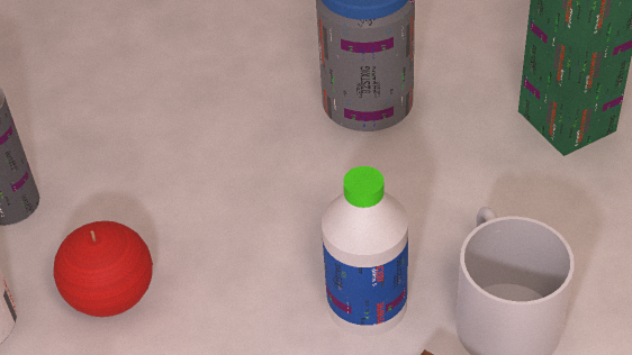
[request] Between the spot at pixel <223, 82> and the jar at <366, 41>, how far is it?
[reply] about 203 mm
[request] What distance separates the spot at pixel <580, 254> from the box at <580, 38>?
[reply] about 185 mm
[request] Need depth of the jar at <366, 41> from the camera.
[reply] about 978 mm
[request] What's the camera's distance to the spot at pixel <443, 225>?
[reply] about 983 mm
[request] Give me the range from the camera to the spot at pixel <580, 254>.
[reply] about 952 mm
[request] What depth does the camera see the spot at pixel <223, 82> at?
[reply] about 1126 mm
[request] Report the depth value at the box at <580, 38>.
[reply] about 930 mm
[request] Camera distance of the spot at pixel <198, 234>?
[reply] about 991 mm
